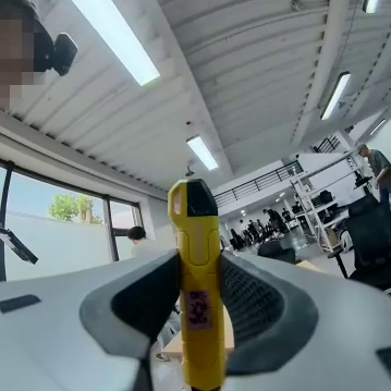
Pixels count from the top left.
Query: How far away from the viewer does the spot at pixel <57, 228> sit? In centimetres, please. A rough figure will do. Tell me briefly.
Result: The spot at pixel <57, 228> sits 174 centimetres from the camera.
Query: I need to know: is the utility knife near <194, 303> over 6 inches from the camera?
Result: no
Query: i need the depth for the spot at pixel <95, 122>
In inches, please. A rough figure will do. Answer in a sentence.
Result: Along the camera's viewing axis, the spot at pixel <95, 122> is 63 inches out.
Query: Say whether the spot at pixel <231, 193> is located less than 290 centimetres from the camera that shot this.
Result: no
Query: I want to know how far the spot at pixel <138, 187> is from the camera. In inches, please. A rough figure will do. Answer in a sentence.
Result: The spot at pixel <138, 187> appears at a camera distance of 122 inches.
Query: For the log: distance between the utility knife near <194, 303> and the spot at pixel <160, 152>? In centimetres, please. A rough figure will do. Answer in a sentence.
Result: The straight-line distance between the utility knife near <194, 303> and the spot at pixel <160, 152> is 263 centimetres.
